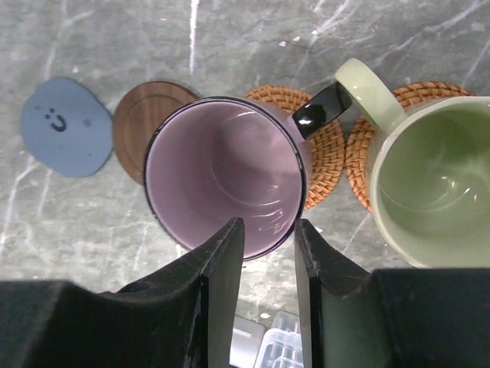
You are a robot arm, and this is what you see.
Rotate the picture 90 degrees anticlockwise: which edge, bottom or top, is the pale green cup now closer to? top
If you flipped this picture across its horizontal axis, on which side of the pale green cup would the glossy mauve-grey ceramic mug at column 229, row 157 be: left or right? left
